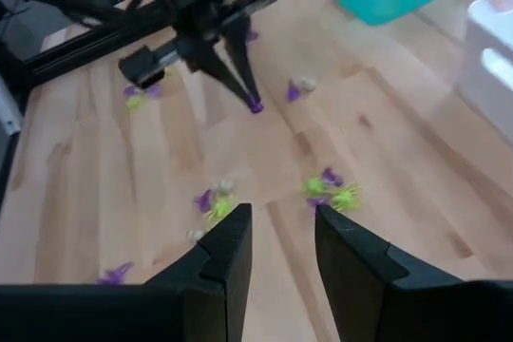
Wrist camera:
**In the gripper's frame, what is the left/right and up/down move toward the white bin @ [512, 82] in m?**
0.179m right, 0.036m up

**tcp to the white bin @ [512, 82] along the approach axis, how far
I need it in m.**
0.143m

